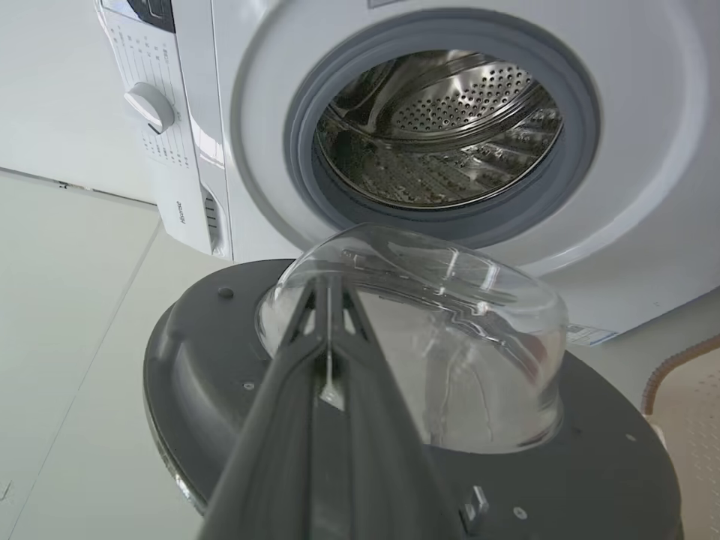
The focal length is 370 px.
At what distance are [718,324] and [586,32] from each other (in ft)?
1.610

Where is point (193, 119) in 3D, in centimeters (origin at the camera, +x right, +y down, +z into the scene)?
(-18.9, -17.1, 40.3)

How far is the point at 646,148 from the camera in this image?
39.4 cm

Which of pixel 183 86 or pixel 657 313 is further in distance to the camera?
pixel 657 313

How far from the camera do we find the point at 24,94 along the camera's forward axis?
1037 mm

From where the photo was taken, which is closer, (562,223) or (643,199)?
(643,199)

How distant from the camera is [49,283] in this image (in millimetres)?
1152

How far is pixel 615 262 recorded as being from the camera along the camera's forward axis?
1.729 ft

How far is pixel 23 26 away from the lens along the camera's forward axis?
2.830 ft

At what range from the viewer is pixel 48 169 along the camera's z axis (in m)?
1.310

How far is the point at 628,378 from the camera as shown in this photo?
695mm

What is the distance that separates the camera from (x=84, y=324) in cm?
110.8

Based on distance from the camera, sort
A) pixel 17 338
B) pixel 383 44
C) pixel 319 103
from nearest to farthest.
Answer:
pixel 383 44 < pixel 319 103 < pixel 17 338

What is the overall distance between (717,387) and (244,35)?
2.152ft

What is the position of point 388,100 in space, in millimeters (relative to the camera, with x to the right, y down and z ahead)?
(56, -355, 784)

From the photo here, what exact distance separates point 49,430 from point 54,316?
1.191 ft

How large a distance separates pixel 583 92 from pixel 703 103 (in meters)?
0.095
